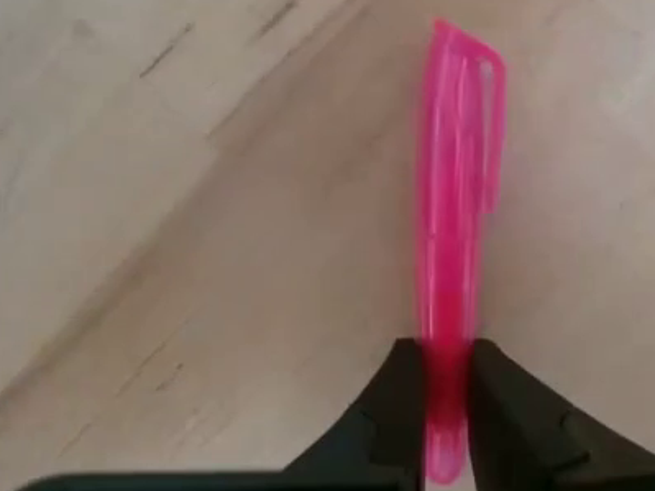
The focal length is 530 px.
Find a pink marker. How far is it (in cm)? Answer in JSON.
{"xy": [463, 115], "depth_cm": 9.3}
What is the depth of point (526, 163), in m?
0.099
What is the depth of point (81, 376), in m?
0.101
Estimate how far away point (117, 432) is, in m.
0.104
